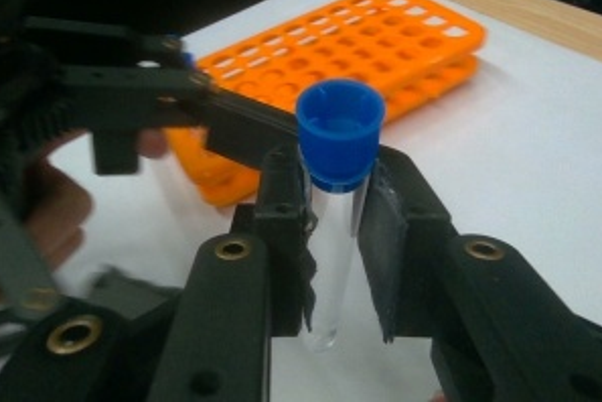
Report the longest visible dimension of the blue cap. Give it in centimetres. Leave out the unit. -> 2
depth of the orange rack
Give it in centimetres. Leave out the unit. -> 34
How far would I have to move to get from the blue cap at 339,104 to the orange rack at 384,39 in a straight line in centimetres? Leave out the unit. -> 29
